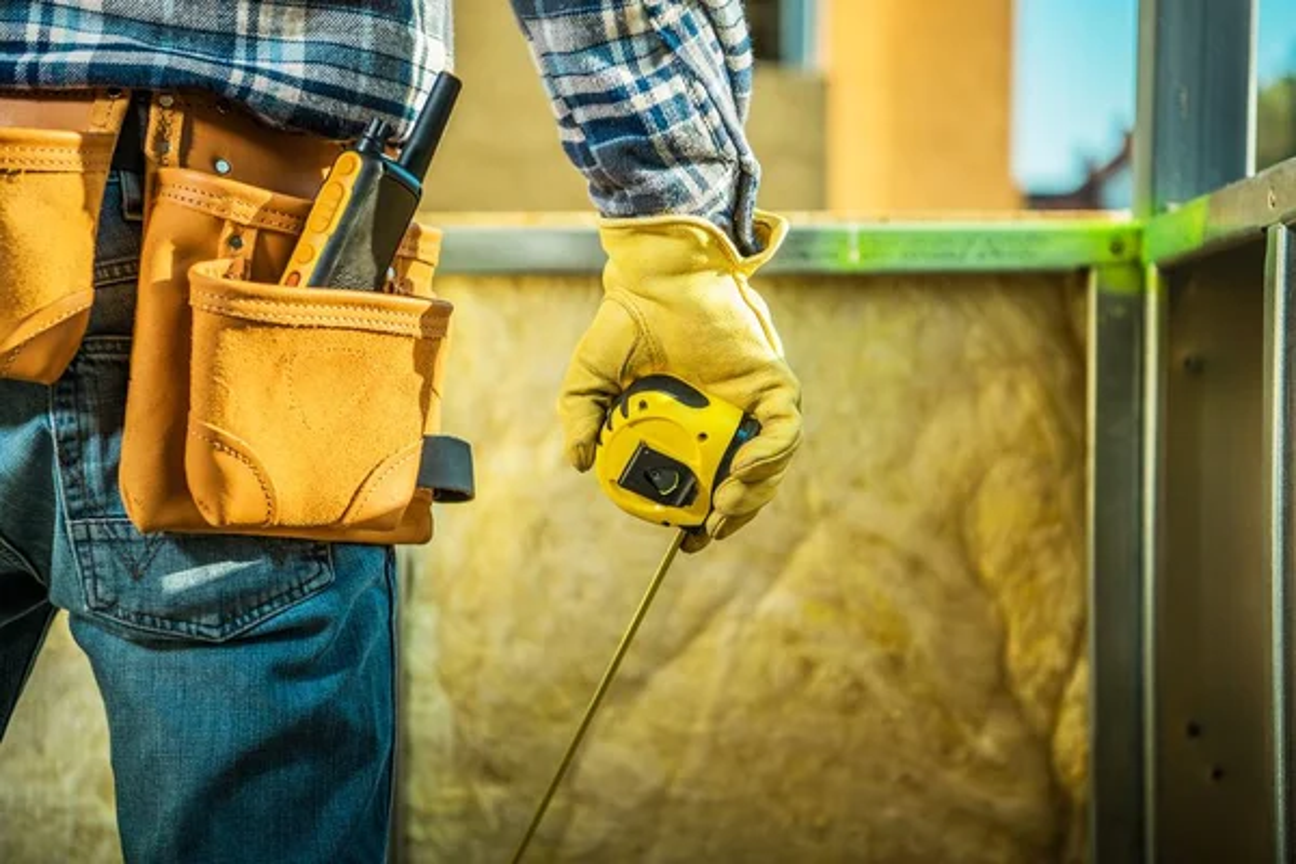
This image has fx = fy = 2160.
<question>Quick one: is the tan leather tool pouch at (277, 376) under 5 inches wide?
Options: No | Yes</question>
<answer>No</answer>
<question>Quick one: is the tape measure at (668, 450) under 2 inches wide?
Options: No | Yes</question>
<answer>No</answer>
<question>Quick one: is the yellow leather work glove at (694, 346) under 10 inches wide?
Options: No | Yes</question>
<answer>Yes</answer>
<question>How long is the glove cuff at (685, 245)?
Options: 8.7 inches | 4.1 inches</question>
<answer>4.1 inches</answer>
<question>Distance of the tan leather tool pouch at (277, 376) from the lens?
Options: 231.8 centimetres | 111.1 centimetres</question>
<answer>111.1 centimetres</answer>
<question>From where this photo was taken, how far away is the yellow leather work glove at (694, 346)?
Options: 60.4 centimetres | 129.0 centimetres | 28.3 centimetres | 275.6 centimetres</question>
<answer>129.0 centimetres</answer>
